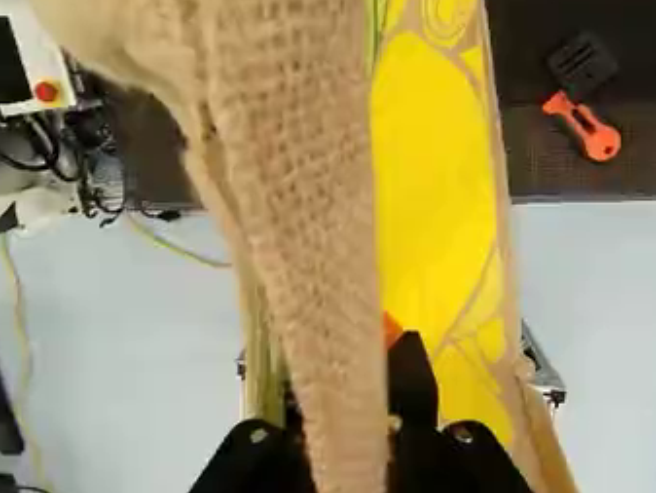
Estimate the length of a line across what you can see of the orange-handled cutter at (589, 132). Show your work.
Physical size ≈ 10.3 cm
Edge pixels: (551, 94), (613, 156)
Size in pixels = √((613 − 551)² + (156 − 94)²) = 88 px
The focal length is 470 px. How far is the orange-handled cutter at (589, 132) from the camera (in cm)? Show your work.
Distance from the camera = focal length × physical size / size in pixels = 470 × 10.3 / 88 = 55.0 cm
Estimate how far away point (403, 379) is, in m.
0.148
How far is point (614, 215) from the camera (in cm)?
117.2
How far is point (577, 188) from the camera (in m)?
0.561
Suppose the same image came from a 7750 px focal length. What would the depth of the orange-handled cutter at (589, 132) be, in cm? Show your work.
Distance from the camera = focal length × physical size / size in pixels = 7750 × 10.3 / 88 = 907.1 cm
